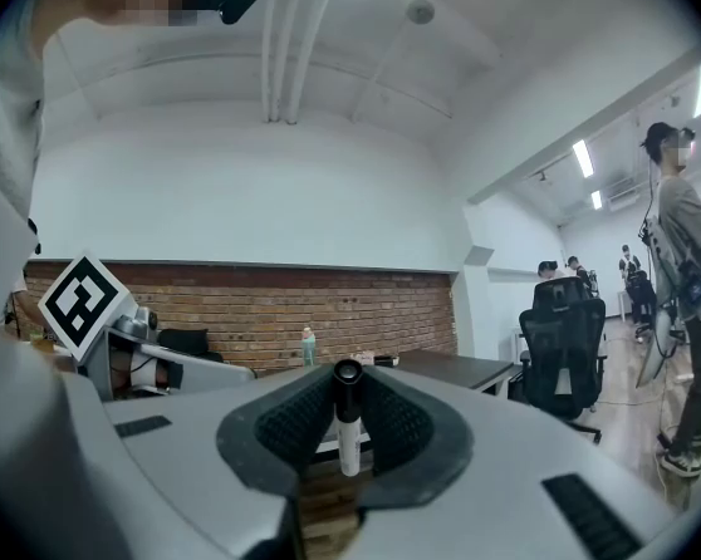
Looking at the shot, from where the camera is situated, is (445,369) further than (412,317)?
No

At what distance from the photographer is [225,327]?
1.090 m

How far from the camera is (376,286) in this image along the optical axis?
1.513m

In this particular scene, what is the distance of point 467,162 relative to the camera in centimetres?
158.6

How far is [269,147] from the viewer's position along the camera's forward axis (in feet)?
4.202

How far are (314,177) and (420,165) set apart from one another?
4.159ft

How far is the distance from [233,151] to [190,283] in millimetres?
1044

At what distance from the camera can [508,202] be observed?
2538mm

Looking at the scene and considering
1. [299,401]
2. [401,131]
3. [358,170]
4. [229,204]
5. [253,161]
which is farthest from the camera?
[401,131]

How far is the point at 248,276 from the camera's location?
1.200 metres

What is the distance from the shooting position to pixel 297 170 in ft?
4.349

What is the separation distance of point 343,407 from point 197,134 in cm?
204.7

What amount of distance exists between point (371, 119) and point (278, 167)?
1272 mm

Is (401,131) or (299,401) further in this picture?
(401,131)

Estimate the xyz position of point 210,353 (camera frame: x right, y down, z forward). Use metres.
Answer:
(-0.799, 0.424, 0.910)

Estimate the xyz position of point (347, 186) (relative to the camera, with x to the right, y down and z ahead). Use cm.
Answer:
(-2.6, -76.4, 145.2)

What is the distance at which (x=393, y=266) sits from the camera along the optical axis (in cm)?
144.7

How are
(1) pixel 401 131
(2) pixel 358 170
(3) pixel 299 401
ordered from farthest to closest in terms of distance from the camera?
1. (1) pixel 401 131
2. (2) pixel 358 170
3. (3) pixel 299 401

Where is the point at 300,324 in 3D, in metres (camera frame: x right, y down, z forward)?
(-0.339, 0.306, 1.263)

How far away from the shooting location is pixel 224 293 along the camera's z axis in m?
1.126

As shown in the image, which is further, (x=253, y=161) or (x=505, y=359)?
(x=505, y=359)

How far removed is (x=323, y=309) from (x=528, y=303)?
3.214 metres

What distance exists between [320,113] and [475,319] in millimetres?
2541
